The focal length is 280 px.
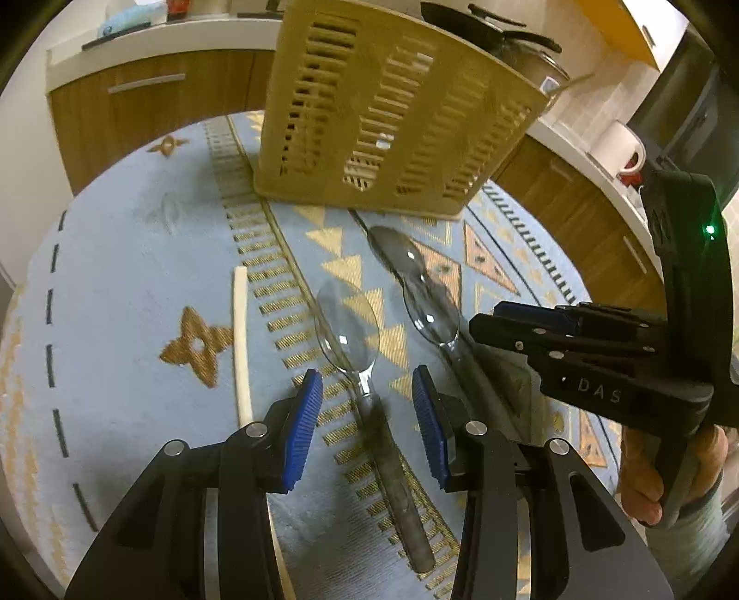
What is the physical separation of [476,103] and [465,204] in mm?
104

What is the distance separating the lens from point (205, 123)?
0.212m

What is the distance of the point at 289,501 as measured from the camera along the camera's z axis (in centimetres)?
10.3

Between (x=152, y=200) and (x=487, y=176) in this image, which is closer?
(x=152, y=200)

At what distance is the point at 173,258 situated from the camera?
5.50 inches

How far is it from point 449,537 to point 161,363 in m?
0.177

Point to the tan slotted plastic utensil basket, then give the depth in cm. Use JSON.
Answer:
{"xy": [393, 116], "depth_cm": 14.3}

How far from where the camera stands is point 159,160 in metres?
0.171

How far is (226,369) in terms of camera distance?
12.4 centimetres

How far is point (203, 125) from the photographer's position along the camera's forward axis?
20.9cm

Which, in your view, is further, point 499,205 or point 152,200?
point 499,205

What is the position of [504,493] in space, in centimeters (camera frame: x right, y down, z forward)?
(3.2, 4.5, 5.2)

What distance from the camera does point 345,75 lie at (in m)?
0.115

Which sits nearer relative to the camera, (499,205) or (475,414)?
(475,414)

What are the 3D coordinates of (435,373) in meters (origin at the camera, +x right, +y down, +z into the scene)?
(0.039, 0.039, 0.162)

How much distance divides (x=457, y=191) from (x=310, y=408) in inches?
7.84

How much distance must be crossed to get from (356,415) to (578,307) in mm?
164

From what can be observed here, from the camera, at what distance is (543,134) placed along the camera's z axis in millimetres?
482
